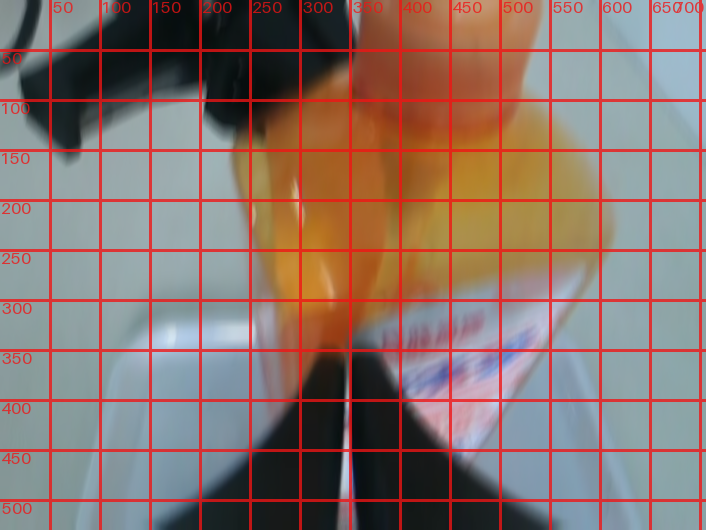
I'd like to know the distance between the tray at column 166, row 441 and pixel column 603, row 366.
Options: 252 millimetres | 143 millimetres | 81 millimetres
252 millimetres
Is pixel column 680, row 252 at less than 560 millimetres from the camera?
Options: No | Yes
Yes
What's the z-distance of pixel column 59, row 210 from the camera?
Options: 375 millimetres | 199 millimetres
375 millimetres
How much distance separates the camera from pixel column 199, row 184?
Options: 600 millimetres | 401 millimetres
401 millimetres
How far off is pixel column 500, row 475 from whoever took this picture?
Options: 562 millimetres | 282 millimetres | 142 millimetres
282 millimetres
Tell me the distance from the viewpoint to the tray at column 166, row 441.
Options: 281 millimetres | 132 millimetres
281 millimetres
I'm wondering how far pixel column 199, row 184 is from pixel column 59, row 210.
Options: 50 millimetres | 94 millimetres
94 millimetres
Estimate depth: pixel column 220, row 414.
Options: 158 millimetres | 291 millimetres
291 millimetres
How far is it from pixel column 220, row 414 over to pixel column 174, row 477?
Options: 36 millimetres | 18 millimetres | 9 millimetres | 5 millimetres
36 millimetres
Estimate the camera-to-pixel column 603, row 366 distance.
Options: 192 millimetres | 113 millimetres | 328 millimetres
328 millimetres
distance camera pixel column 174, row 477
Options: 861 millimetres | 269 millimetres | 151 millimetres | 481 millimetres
269 millimetres
